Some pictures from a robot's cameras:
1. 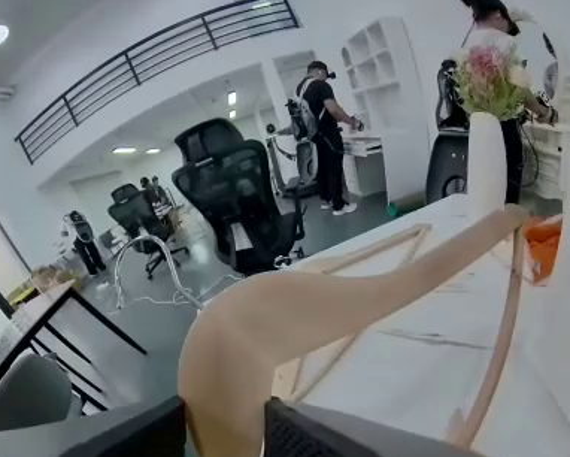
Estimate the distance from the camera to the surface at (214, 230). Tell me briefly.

Estimated at 4.3 feet.

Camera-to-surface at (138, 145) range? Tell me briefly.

About 14.0 feet.

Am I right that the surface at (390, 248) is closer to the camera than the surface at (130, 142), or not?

yes

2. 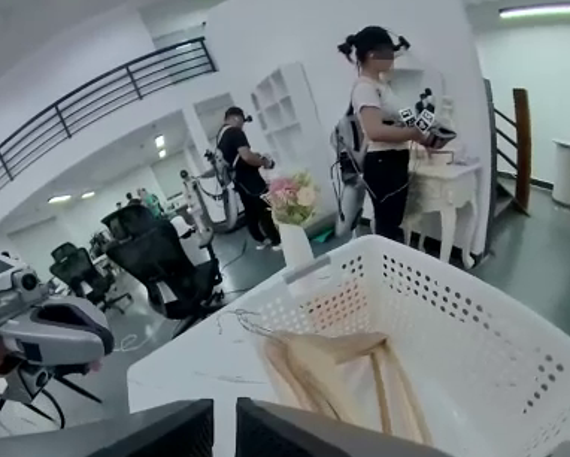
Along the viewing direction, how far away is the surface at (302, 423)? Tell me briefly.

0.2 feet.

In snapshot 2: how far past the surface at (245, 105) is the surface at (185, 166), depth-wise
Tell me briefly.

My estimate is 3.2 feet.

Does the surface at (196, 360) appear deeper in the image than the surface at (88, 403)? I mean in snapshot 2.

no

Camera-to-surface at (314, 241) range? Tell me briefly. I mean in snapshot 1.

7.3 feet or so.

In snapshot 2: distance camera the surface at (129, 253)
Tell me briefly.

Looks like 3.6 feet.

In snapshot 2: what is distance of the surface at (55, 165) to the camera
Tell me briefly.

Maybe 9.6 feet.

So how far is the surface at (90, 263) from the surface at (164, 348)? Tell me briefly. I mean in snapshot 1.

10.8 feet

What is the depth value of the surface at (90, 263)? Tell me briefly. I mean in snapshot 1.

Estimated at 10.3 feet.

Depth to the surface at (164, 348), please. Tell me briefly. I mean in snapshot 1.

Roughly 4.2 feet.

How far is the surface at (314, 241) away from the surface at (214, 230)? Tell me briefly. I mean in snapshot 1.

I'd say 3.8 feet.

